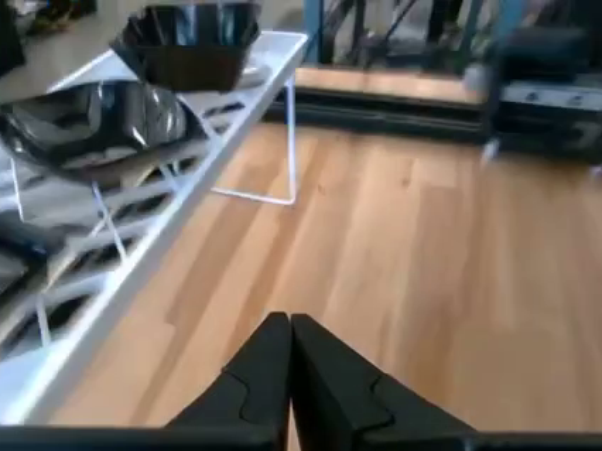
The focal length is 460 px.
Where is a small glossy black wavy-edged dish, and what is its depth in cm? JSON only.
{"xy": [88, 132], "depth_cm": 18.0}
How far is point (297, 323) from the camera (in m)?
0.100
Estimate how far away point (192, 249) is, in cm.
37.3
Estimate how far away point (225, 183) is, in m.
0.439
